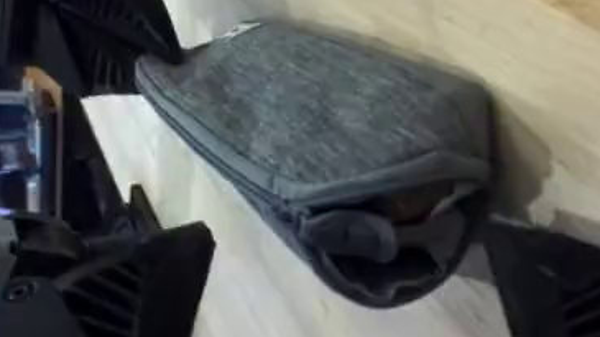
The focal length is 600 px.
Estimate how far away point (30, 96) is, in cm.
181.1
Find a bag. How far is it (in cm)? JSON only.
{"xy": [324, 120], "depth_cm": 22.8}
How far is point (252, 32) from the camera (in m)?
0.313
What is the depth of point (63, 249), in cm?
56.6
